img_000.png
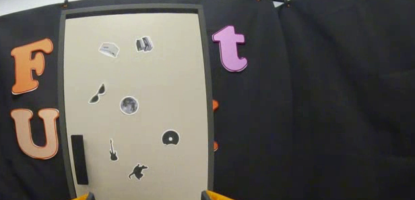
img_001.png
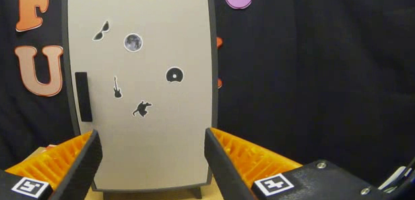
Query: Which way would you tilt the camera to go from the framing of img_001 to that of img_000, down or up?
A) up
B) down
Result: A
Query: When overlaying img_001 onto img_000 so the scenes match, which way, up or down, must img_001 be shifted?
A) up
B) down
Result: B
